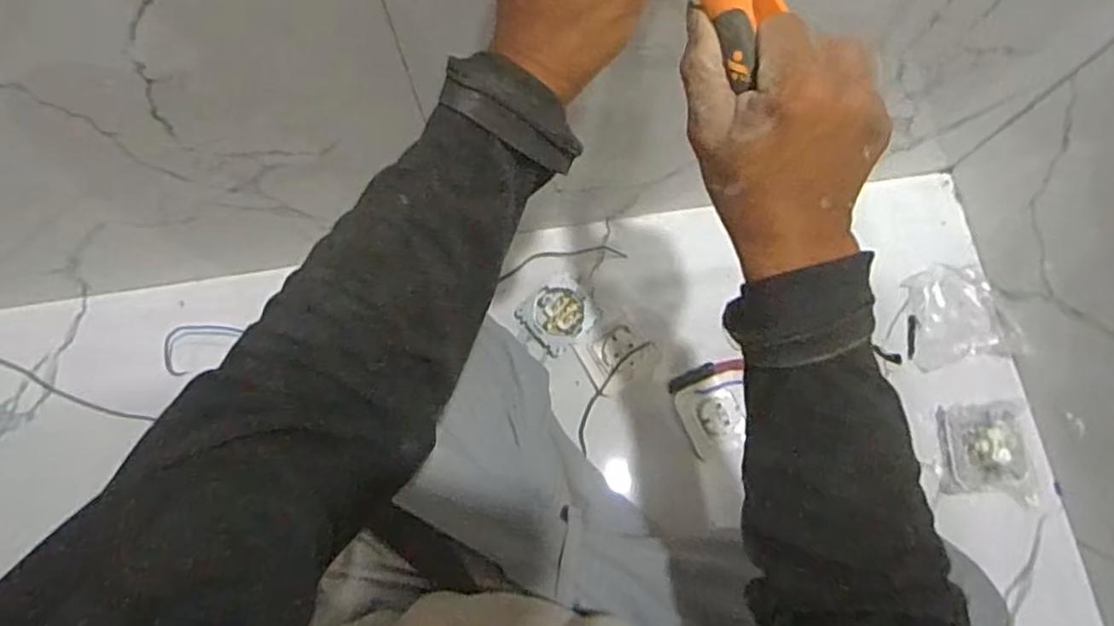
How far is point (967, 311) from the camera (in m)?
0.757
